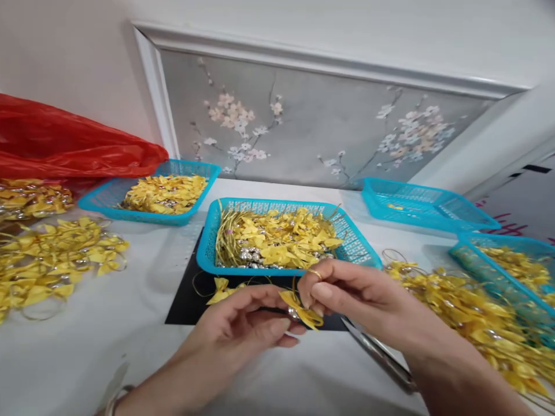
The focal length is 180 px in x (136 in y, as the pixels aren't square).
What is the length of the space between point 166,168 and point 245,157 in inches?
9.08

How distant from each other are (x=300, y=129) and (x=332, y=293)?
472 mm

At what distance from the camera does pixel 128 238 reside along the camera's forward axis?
301mm

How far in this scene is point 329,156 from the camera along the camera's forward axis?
541 mm

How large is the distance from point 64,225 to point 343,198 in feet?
2.172

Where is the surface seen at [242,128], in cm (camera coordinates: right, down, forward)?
(-8.9, -26.2, 44.9)

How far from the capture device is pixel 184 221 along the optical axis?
1.128ft

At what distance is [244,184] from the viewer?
1.793 feet

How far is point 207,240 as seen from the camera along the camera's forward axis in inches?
10.84

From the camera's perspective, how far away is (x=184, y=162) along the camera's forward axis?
0.488m

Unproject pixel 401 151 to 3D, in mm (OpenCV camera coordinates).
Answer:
(335, -205, 553)

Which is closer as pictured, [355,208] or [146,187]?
[146,187]

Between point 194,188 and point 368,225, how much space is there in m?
0.458

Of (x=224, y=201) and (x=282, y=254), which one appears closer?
(x=282, y=254)

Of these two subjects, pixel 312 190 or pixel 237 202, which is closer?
pixel 237 202

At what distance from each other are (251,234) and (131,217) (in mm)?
235

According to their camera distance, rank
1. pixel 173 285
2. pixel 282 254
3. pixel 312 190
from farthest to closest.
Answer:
pixel 312 190, pixel 282 254, pixel 173 285

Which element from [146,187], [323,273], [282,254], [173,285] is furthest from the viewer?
[146,187]

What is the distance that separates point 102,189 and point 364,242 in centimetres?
51.0

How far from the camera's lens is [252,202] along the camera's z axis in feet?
1.270

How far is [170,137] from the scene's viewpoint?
44.5cm

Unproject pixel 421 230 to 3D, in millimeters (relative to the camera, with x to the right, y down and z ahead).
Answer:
(359, 77, 514)

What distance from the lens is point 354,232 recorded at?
36.3 cm
